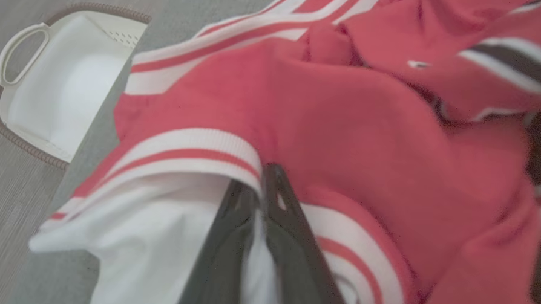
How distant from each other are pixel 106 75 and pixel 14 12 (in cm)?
45.4

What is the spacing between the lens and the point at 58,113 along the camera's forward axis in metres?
0.449

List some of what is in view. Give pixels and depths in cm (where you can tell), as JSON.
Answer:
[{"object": "white basket", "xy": [59, 84], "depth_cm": 46.4}, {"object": "garment", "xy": [356, 116]}]

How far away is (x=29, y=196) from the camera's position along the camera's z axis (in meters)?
0.524

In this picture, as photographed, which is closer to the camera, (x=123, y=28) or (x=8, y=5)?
(x=123, y=28)

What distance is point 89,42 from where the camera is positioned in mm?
481

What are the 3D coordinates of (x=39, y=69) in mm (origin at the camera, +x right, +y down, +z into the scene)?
(-374, -133, 451)

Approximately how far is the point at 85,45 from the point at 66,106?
0.111 meters

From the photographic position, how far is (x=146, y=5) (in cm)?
63.8

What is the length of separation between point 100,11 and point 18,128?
21.6 centimetres

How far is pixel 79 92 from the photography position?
46.6cm

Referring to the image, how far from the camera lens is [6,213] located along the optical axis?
519mm

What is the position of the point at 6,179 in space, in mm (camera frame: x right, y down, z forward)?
(-511, 54, 538)

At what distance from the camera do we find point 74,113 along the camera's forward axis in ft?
1.488

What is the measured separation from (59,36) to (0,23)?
1.266 ft

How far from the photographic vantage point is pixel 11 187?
533mm

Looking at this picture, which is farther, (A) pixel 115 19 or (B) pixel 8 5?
(B) pixel 8 5
